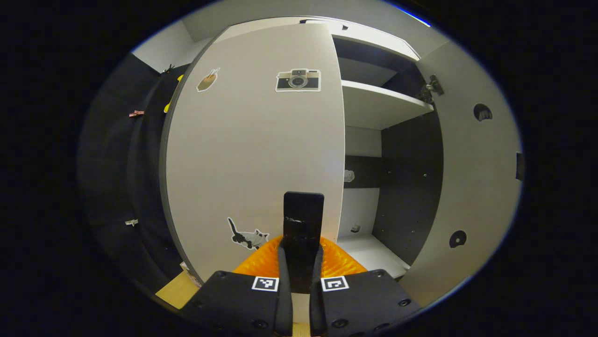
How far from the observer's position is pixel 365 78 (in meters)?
0.36

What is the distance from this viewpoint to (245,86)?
0.16 m

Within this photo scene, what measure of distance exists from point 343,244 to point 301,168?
0.41m

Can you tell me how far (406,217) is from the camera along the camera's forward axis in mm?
302

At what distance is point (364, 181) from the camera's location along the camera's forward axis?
0.46 m

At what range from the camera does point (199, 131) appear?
163 millimetres

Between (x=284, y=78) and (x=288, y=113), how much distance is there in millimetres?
63

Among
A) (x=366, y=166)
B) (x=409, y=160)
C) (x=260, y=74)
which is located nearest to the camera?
(x=260, y=74)

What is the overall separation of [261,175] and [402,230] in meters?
0.40

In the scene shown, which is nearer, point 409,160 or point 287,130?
point 287,130

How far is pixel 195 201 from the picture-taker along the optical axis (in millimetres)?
167

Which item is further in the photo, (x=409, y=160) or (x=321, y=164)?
(x=409, y=160)

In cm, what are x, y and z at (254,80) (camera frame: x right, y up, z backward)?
(-5.9, 14.0, -16.3)

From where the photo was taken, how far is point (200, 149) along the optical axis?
0.539ft

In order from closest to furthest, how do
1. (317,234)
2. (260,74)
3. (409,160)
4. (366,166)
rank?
(317,234) < (260,74) < (409,160) < (366,166)

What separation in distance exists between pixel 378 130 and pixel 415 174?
0.24 m

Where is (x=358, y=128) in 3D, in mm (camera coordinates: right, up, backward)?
(201, 163, -453)

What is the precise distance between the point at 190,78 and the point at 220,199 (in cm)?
24.2

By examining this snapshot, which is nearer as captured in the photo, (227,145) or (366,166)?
(227,145)

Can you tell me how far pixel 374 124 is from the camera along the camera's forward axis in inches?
15.56

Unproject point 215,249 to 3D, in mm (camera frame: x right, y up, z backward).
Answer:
(-124, -134, -170)

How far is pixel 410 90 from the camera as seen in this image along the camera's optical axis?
0.803ft

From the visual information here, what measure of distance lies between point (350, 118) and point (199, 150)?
0.37 metres
